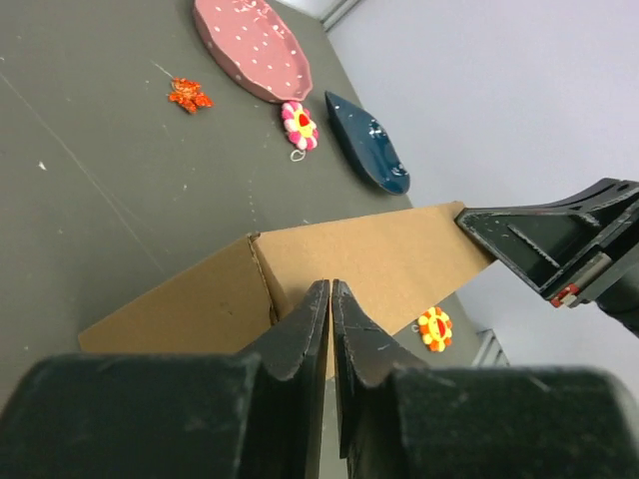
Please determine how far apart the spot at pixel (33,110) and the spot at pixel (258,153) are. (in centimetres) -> 22.4 centimetres.
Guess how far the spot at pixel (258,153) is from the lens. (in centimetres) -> 46.4 centimetres.
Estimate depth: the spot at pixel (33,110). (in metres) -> 0.288 metres.
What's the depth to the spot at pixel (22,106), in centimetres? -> 28.4 centimetres.
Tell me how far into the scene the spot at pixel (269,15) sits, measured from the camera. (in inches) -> 23.2 inches.
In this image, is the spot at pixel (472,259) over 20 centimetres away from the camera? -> Yes.
